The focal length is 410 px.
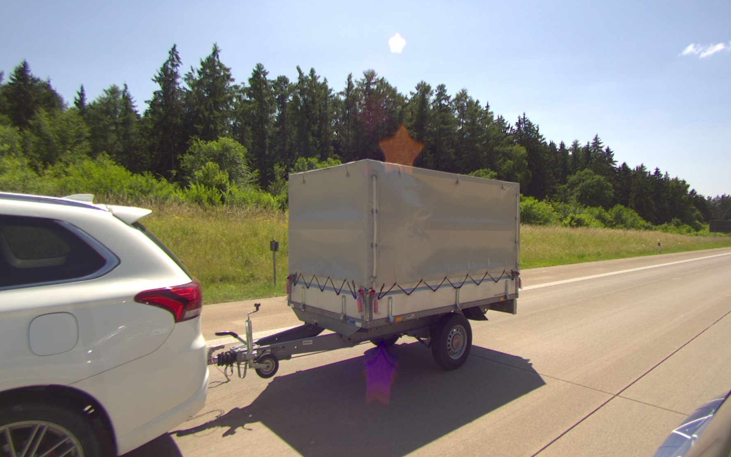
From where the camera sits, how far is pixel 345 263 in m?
4.65

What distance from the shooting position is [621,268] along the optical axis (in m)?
16.4

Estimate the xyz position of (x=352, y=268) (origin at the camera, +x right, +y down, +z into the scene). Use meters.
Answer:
(-0.14, 0.43, 4.52)

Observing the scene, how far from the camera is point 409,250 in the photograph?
3830 millimetres

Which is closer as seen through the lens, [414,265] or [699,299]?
[414,265]

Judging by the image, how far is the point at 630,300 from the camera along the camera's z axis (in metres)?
8.82

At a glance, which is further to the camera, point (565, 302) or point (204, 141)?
point (204, 141)

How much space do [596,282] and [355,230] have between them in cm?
999

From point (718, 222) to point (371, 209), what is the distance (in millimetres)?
85812

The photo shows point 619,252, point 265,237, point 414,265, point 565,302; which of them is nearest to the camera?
point 265,237

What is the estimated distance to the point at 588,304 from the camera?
8.27 metres

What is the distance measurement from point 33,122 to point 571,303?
42973mm

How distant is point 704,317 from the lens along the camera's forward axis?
7.15 meters

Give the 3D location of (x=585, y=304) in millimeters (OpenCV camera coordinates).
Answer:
(4446, 1486, 8275)

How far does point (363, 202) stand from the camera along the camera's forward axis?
14.6 feet

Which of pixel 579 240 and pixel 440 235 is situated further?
pixel 579 240

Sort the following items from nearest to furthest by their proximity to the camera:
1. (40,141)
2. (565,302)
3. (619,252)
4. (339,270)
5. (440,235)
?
(440,235)
(339,270)
(565,302)
(619,252)
(40,141)

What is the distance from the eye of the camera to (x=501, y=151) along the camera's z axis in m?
79.7

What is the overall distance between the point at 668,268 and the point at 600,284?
764 cm

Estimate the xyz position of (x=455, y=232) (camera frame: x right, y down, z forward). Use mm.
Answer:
(960, 42, 4342)

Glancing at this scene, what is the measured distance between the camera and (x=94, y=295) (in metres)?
2.06

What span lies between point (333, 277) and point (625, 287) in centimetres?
957

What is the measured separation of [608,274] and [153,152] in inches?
2290
